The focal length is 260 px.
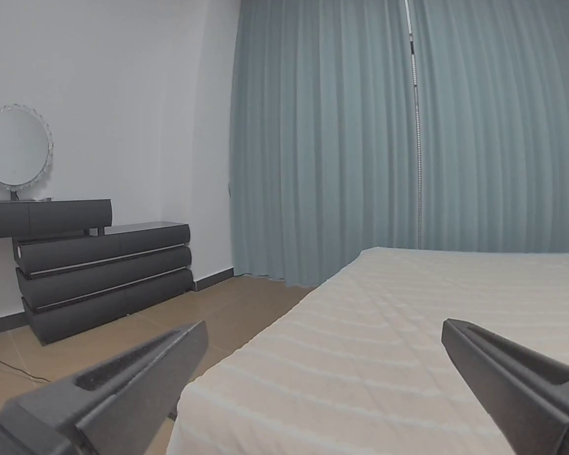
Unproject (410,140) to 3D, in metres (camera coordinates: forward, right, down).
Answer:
(1.545, 0.856, -0.591)

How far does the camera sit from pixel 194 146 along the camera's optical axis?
1.877 metres

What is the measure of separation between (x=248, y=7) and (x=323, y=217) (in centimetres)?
220.7

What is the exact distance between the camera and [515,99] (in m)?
1.157

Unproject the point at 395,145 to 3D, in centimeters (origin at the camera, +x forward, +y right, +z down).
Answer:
(160.2, 75.9, -56.2)

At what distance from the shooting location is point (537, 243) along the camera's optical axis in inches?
48.09

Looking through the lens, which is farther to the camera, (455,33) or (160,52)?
(160,52)

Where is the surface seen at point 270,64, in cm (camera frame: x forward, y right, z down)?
(196.2, -15.1, -139.4)

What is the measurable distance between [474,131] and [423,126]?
356 mm

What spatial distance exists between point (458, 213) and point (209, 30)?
7.995 ft

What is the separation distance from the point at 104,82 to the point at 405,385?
7.273ft

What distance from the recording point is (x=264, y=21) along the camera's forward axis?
6.391 feet

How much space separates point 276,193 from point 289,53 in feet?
3.931

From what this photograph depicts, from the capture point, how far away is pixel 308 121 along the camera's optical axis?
1873 millimetres

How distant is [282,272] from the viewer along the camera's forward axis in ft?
7.118

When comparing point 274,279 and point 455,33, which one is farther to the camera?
point 274,279

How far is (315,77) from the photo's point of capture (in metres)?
1.797

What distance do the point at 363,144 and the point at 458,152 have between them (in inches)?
26.54

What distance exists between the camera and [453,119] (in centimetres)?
139.1

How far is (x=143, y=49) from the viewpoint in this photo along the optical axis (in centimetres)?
163.8
